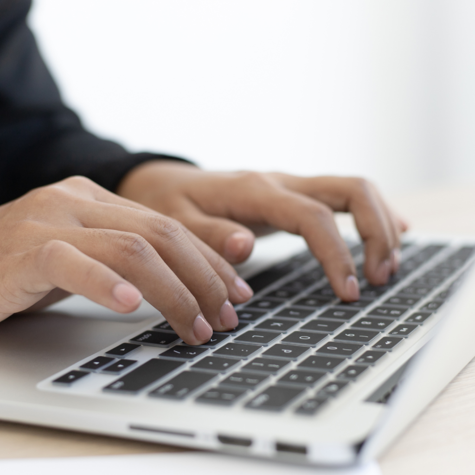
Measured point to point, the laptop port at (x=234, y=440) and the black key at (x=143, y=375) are 6.2 cm apart.
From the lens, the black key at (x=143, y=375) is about 36.6 cm away.
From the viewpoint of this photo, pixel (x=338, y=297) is 49.3 cm away.
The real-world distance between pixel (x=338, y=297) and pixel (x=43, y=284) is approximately 17.8 cm.
